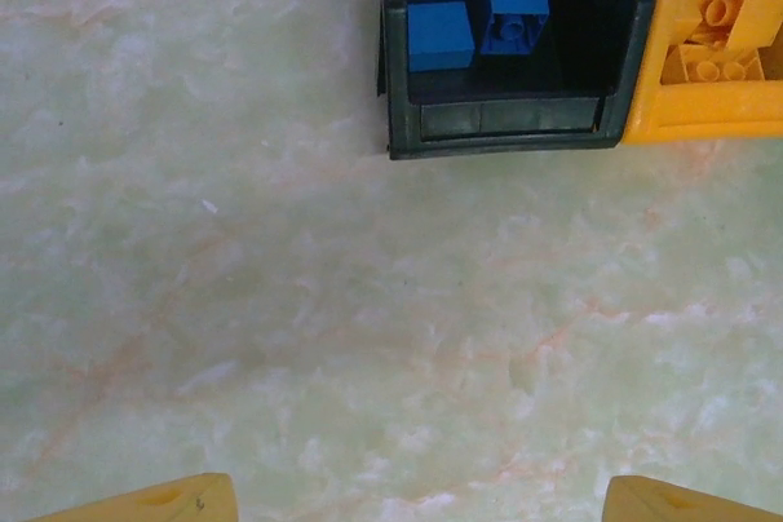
Please say if the blue brick at (509, 26) is on the left or right of the tool. Use a full sentence.

In the photo, the blue brick at (509, 26) is found to the right of the gripper.

left/right distance from the fingertips to the orange bin at (733, 67)
Use a full sentence.

Seen from the wrist camera, the orange bin at (733, 67) is offset from the fingertips by 0.176 m to the right.

What lateral correction lines the TCP up with the black plastic bin at (563, 96)? Use a full sentence.

The side-to-side move that centers the gripper on the black plastic bin at (563, 96) is 0.068 m to the right.

